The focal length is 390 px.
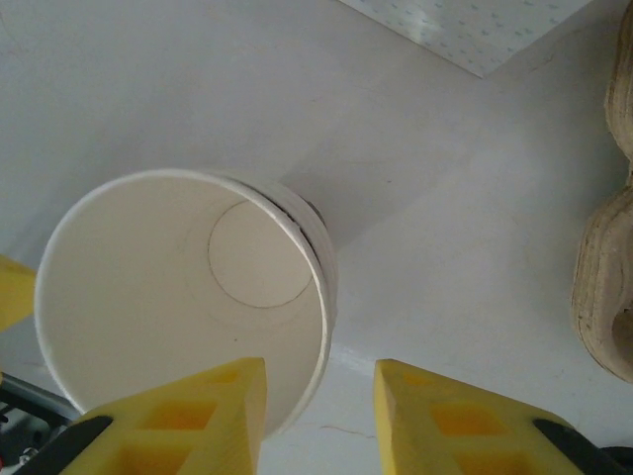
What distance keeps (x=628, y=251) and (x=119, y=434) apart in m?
0.23

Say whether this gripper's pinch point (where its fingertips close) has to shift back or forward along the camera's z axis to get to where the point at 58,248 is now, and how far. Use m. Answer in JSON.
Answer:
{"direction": "forward", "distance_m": 0.032}

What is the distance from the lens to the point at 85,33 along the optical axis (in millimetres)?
263

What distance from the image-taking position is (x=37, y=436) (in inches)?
12.17

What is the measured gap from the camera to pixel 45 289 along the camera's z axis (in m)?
0.13

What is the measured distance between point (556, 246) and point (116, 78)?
12.35 inches

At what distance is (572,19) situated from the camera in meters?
0.23

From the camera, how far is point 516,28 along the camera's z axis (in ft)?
0.53

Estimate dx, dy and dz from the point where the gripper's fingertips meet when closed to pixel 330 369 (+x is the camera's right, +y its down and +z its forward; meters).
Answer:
(0.010, 0.061, 0.185)

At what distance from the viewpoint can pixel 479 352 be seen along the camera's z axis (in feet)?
0.86

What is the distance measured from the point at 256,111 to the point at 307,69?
0.138ft

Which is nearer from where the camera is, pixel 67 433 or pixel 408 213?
pixel 67 433

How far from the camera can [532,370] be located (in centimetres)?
26.1

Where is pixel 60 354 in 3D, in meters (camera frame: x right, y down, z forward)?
(-0.086, 0.040, 0.130)

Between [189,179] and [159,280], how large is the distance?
0.232 ft

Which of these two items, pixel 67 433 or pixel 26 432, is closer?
pixel 67 433

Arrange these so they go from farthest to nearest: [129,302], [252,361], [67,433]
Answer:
[129,302]
[252,361]
[67,433]

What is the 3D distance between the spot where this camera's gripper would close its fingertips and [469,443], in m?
0.04

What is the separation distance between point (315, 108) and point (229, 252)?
0.11 m

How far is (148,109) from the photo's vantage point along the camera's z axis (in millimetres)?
265

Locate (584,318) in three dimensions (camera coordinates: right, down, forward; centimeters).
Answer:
(13.9, 4.2, 19.8)

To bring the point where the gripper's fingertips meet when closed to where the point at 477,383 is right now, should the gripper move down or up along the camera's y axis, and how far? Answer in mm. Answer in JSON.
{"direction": "down", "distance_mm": 67}

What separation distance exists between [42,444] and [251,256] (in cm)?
24.8

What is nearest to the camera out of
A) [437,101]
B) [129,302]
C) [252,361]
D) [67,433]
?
[67,433]

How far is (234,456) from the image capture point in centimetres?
6.4

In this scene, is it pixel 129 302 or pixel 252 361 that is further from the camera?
pixel 129 302

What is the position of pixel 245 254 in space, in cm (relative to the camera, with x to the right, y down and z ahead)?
(-4.2, 1.1, 24.0)
